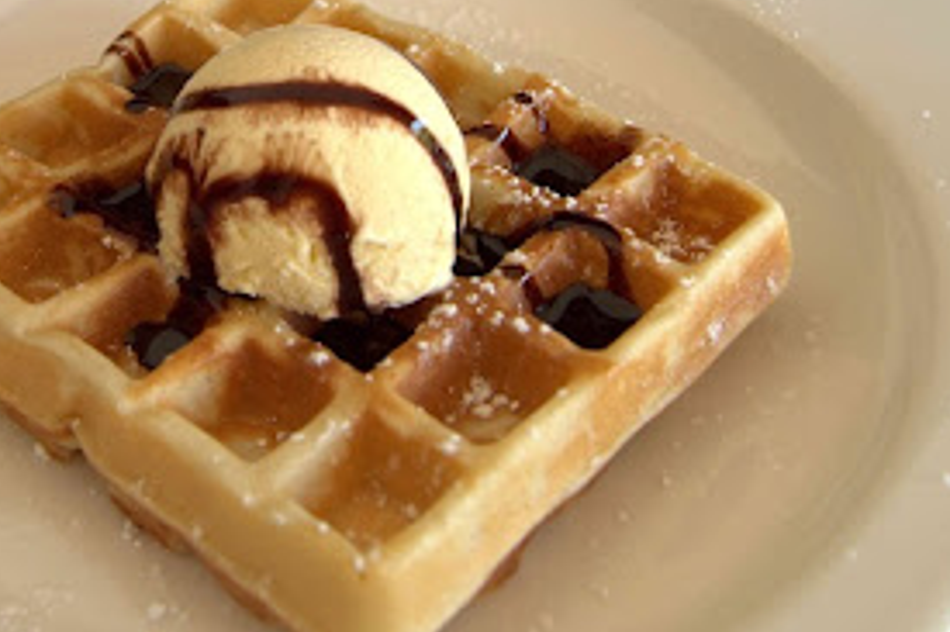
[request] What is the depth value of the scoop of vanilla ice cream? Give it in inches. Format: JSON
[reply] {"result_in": 15.7}
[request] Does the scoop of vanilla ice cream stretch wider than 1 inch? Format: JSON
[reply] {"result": true}
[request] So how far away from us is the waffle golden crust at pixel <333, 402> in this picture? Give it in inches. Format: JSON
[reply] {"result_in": 15.4}
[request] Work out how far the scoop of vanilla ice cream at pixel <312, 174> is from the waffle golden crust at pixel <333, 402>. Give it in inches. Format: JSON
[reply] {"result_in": 1.5}
